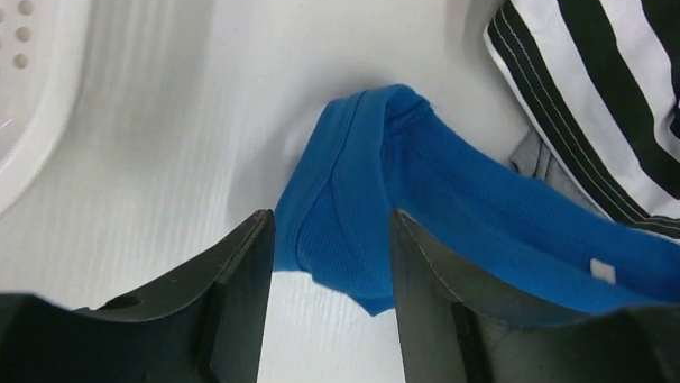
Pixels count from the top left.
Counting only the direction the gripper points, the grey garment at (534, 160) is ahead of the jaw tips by 4 inches.
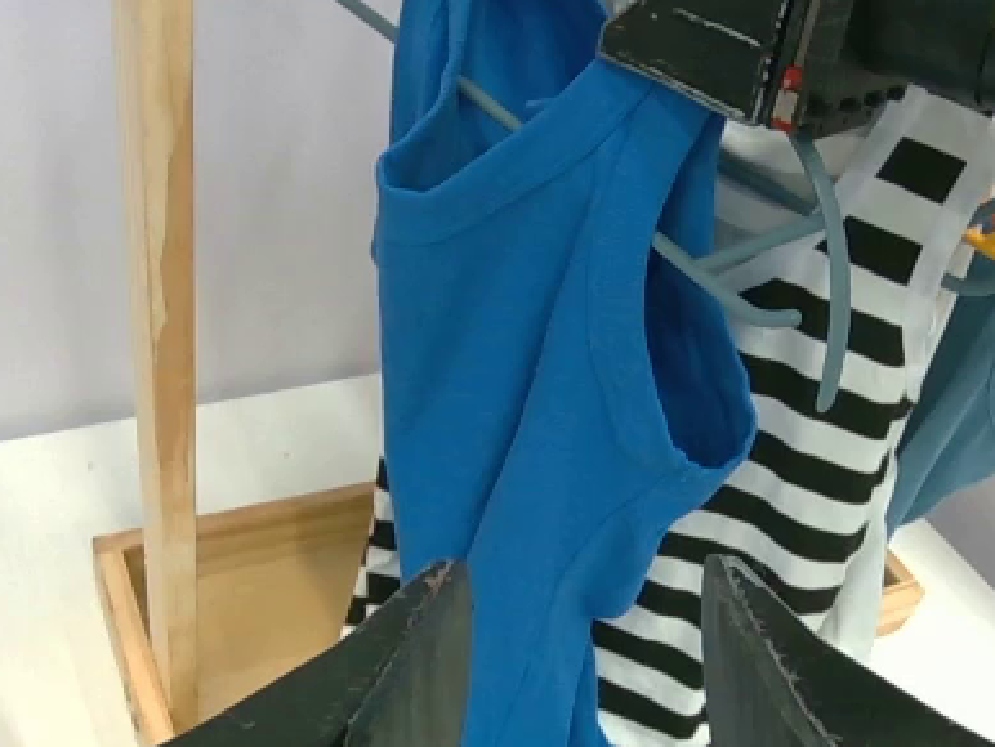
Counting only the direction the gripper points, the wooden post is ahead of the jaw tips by 8 inches.
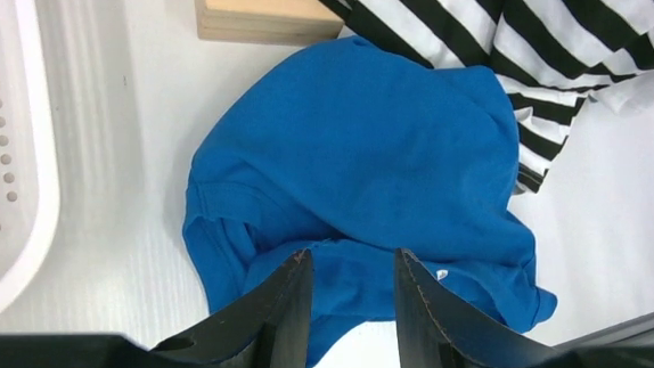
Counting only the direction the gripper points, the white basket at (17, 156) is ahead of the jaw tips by 5 inches.
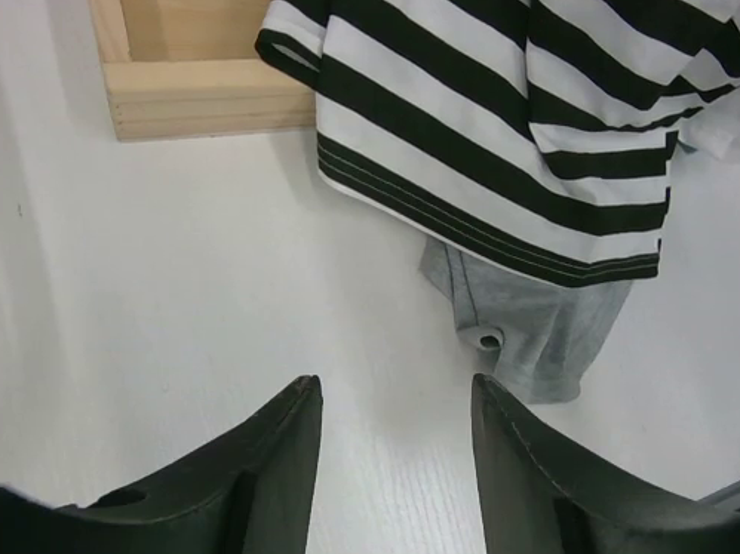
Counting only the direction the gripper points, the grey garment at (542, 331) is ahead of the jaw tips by 6 inches.
